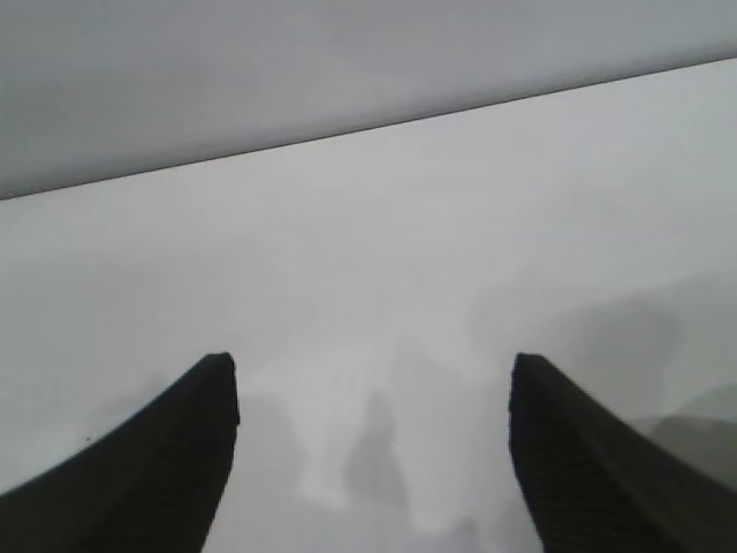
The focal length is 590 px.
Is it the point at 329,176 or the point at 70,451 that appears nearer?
the point at 70,451

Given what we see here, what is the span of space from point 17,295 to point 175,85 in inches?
4.34

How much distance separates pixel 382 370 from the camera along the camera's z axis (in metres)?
0.26

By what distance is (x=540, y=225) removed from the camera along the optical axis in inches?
11.74

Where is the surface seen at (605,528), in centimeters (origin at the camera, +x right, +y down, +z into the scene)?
(3.1, 3.6, 8.0)

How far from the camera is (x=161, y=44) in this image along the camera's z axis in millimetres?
235

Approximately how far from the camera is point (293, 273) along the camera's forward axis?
0.27 metres

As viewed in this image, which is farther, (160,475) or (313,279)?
(313,279)

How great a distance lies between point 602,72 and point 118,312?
290 mm

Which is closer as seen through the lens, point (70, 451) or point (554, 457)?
point (554, 457)

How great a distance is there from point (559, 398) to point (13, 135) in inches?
9.82

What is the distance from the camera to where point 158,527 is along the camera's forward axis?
0.268ft

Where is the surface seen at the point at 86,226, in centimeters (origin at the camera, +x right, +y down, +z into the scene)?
(-12.9, -1.6, 26.6)

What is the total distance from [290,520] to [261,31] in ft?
0.64

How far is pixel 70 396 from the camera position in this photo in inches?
9.38

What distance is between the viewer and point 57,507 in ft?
0.23

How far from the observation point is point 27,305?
0.819ft

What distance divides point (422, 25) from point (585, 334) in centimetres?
16.1

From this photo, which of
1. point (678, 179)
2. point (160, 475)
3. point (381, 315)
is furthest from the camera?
point (678, 179)

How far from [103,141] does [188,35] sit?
7.0cm

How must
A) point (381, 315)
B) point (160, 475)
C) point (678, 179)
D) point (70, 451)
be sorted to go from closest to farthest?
point (160, 475), point (70, 451), point (381, 315), point (678, 179)

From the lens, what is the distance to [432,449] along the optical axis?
249mm

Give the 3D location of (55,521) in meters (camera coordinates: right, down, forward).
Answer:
(-0.035, 0.028, 0.065)
